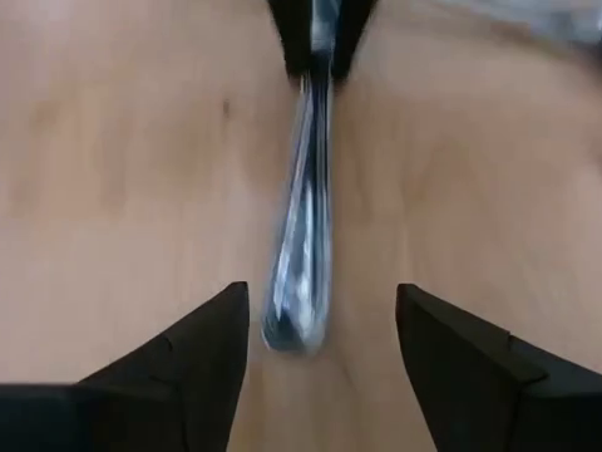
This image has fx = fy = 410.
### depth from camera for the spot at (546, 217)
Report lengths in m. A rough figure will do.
0.13 m

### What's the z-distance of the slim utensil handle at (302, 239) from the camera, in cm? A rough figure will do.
12 cm

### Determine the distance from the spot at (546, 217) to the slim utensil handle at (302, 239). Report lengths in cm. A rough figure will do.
8 cm

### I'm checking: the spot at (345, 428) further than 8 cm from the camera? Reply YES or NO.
YES

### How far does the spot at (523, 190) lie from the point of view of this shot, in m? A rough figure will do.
0.13 m

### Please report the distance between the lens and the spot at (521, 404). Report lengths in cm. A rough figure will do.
6 cm

